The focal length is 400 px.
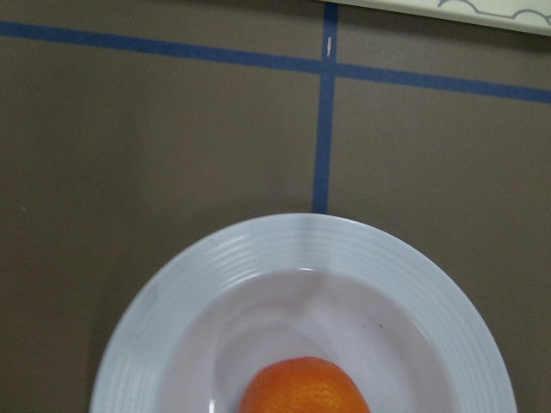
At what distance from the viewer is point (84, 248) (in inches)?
9.45

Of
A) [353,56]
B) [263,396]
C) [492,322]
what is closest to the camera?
[263,396]

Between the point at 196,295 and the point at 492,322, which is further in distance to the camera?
the point at 492,322

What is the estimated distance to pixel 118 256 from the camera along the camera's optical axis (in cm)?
24.1

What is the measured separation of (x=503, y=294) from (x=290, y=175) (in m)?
0.15

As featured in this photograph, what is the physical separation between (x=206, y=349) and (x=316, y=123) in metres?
0.16

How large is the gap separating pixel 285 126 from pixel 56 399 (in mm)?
211

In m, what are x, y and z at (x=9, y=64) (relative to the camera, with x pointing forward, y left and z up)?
(0.258, 0.173, 0.093)

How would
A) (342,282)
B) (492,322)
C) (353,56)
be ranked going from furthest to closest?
(353,56)
(492,322)
(342,282)

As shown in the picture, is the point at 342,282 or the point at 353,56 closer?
the point at 342,282

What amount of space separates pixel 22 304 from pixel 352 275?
190 mm

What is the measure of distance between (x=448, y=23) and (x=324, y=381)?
0.26 meters

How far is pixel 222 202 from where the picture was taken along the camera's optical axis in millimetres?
252

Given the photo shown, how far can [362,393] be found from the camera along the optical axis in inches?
8.93

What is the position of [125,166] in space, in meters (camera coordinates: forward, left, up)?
(0.251, 0.094, 0.027)

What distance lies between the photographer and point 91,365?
229 millimetres

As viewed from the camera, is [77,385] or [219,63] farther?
[219,63]

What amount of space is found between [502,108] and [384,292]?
163 mm

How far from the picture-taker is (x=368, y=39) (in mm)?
280

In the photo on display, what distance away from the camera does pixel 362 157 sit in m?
0.26

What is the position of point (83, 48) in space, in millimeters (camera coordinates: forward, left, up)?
(264, 127, 106)

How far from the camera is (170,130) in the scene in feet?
0.85

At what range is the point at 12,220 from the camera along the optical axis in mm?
240
